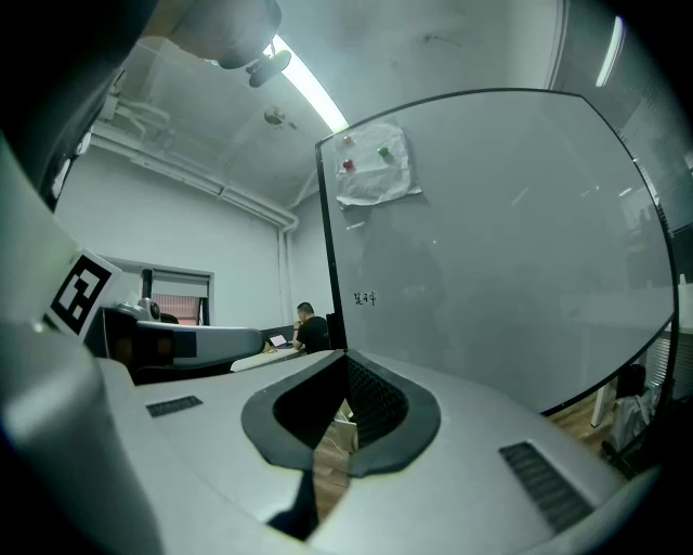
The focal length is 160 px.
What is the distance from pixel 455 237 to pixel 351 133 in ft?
1.426

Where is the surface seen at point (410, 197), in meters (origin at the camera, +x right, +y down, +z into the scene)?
(0.140, -0.167, 0.325)

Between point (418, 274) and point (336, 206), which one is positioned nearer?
point (418, 274)

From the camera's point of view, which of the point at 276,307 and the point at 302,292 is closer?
the point at 276,307

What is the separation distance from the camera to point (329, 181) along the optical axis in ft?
1.389

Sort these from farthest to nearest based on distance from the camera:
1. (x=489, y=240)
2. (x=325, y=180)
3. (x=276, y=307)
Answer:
(x=276, y=307), (x=325, y=180), (x=489, y=240)

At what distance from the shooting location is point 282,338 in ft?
7.180

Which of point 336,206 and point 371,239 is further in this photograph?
point 336,206

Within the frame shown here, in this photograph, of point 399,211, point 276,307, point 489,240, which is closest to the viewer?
point 489,240

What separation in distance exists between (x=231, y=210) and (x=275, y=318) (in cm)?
180.2

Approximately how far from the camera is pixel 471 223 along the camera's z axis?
26.9 cm

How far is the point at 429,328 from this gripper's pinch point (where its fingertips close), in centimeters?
24.8

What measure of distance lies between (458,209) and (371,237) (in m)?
0.192

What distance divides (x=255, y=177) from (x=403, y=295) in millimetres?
3179

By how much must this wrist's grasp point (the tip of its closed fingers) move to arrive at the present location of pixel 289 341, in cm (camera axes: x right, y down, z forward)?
(-83.8, 94.7, 214.1)

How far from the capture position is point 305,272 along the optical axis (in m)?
2.752

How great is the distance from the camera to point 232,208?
2110 mm

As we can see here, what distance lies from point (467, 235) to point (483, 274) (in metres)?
0.081

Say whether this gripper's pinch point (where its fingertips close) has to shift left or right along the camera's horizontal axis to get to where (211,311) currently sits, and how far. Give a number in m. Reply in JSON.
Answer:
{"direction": "left", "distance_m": 1.697}

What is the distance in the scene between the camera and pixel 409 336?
29.8 cm

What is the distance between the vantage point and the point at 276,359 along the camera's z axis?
1.521m

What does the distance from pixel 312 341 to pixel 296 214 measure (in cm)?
240.4

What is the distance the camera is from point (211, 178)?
4.973 ft

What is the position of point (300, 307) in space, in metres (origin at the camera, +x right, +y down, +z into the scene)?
(-0.584, 0.414, 1.996)

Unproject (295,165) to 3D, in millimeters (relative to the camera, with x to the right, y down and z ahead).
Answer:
(-866, -1828, 2378)

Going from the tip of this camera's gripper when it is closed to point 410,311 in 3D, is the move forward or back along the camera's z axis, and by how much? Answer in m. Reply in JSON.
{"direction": "forward", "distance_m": 0.197}

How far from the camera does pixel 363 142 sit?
1.286ft
